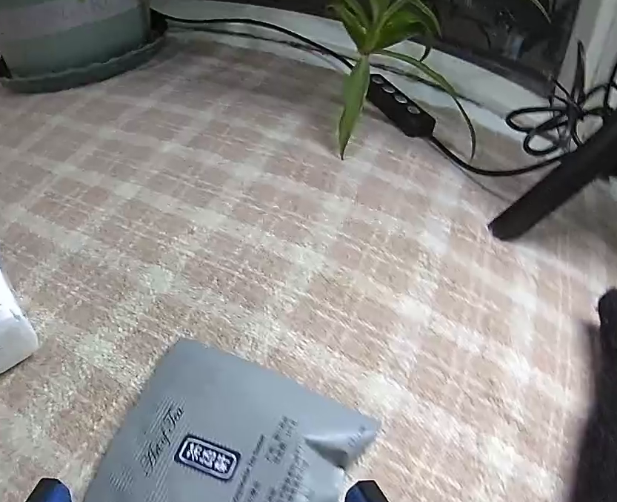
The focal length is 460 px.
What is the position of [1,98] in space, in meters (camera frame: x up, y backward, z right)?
(0.139, -0.292, -0.229)

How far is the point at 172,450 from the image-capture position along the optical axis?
4.65 inches

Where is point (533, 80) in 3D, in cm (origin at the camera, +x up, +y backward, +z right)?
(14.7, -32.4, 18.7)

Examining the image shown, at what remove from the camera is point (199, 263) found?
0.594 ft

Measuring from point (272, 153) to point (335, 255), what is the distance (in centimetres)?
7.9

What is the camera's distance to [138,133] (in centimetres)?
24.9

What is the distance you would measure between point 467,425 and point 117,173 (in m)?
0.20

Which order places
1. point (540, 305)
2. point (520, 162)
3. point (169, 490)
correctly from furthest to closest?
point (520, 162) > point (540, 305) > point (169, 490)

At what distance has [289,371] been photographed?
0.15 meters

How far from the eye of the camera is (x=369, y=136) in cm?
26.6

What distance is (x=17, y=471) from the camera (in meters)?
0.11

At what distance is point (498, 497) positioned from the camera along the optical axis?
0.423 feet

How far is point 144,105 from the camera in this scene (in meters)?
0.27

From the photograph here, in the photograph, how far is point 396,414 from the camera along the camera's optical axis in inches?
5.73

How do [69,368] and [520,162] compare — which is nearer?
[69,368]

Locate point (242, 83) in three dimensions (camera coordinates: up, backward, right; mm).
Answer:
(119, -305, -40)

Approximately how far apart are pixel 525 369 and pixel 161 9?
41.5cm

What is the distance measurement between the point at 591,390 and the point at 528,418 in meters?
0.04

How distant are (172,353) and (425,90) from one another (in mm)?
278

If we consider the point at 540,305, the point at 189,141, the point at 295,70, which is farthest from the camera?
the point at 295,70

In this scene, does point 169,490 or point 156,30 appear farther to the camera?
point 156,30

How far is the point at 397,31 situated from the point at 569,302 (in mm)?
169

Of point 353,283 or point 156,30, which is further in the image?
point 156,30
